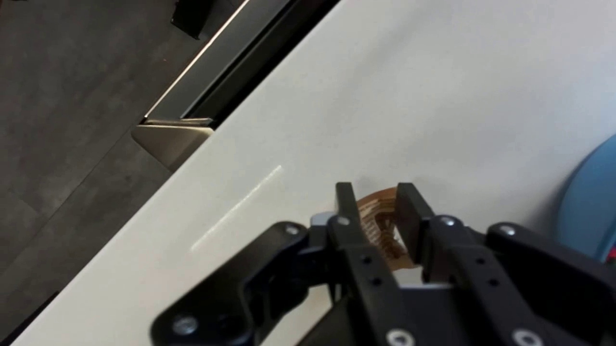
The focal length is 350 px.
In this image, the depth of the surface at (x=205, y=50) is roughly 23 cm.
In this image, the depth of the surface at (x=37, y=14) is roughly 106 cm.
In this image, the depth of the surface at (x=53, y=330) is roughly 23 cm.
In this image, the depth of the surface at (x=290, y=210) is roughly 20 cm.
In this image, the depth of the surface at (x=137, y=286) is roughly 22 cm.
In this image, the depth of the surface at (x=226, y=24) is roughly 23 cm.
The z-distance from the camera to the surface at (x=12, y=123) is 116 cm.
The real-world distance between the surface at (x=137, y=286) and the surface at (x=37, y=14) is approximately 123 cm.
